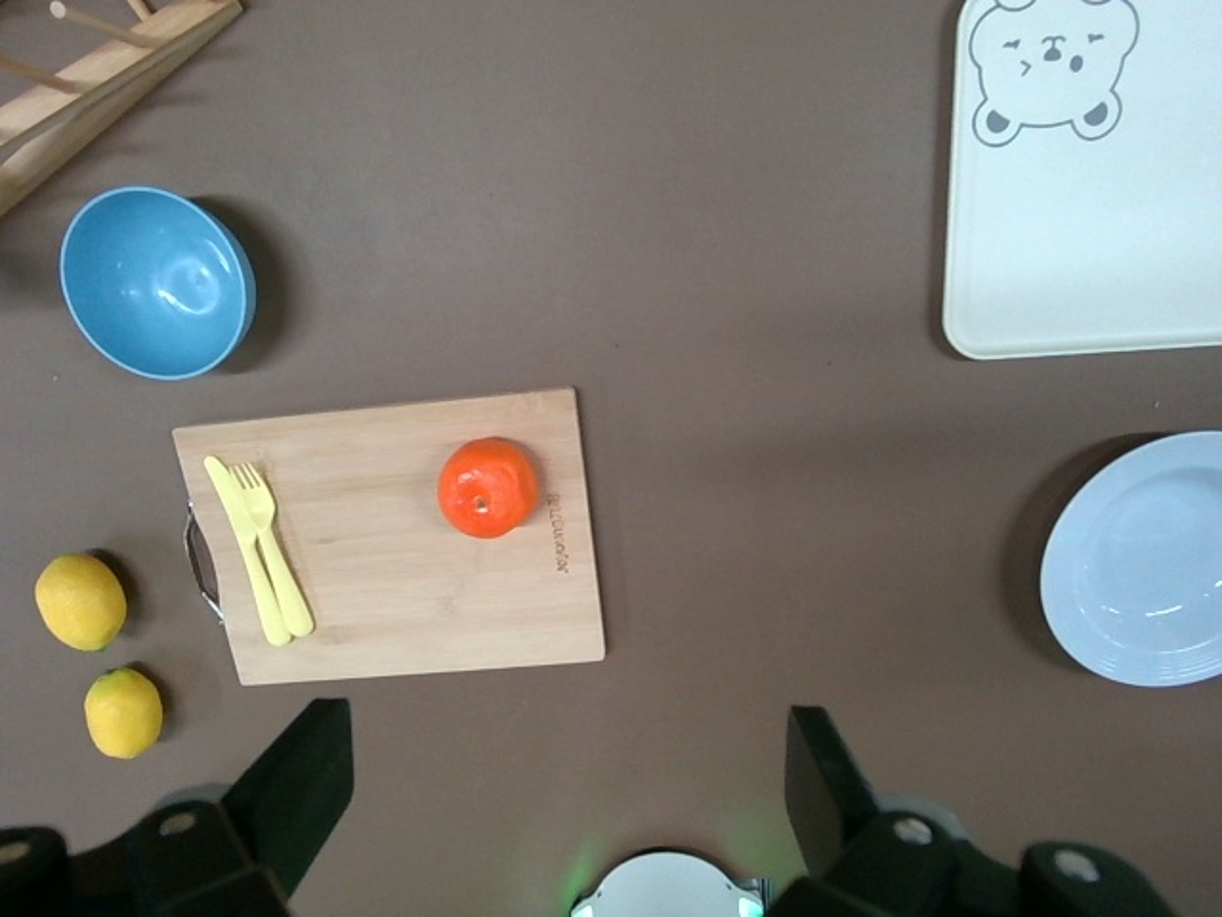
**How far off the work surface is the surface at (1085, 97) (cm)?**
0.0

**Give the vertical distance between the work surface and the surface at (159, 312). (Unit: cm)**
1.6

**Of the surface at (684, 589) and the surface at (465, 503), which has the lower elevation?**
surface at (684, 589)

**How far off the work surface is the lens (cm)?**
58.7

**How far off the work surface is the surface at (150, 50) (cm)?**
3.0

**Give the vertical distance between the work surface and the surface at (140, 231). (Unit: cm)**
2.3

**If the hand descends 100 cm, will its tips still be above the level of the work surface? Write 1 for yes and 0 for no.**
0

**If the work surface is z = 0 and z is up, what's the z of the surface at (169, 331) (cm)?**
1.9

